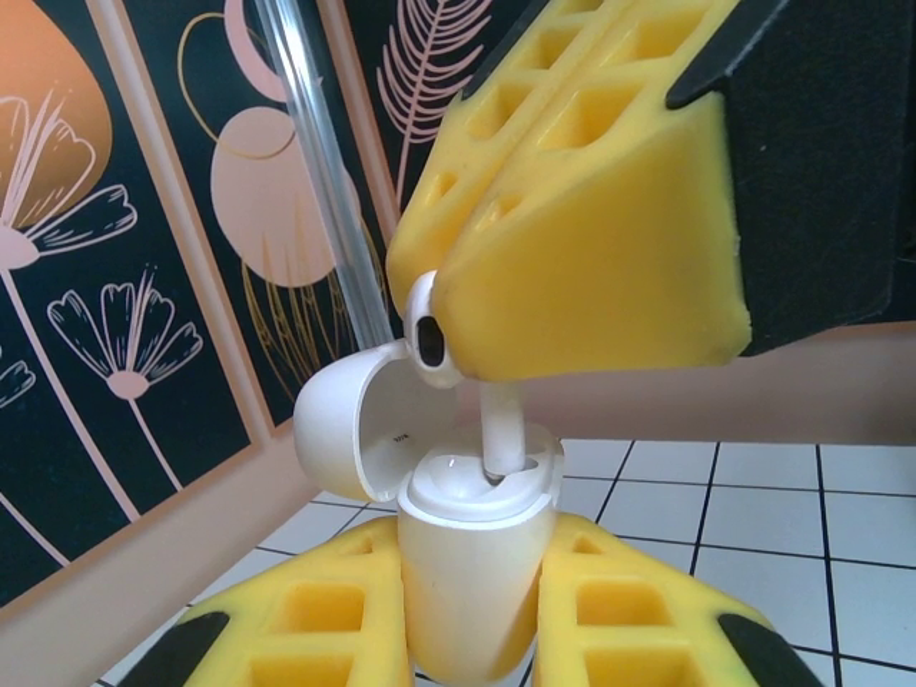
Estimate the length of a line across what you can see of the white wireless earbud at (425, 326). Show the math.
True size ≈ 1.4 cm
Endpoints: (414, 283), (443, 388)
Size in pixels = √((443 - 414)² + (388 - 283)²) = 109 px
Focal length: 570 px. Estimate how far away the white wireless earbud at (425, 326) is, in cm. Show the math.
Depth = focal length × true size / size in pixels = 570 × 1.4 / 109 = 7.3 cm
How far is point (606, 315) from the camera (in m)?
0.067
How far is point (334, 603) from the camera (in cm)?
7.0
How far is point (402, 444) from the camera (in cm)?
8.9
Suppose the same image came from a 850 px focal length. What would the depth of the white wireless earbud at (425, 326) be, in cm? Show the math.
Depth = focal length × true size / size in pixels = 850 × 1.4 / 109 = 10.9 cm
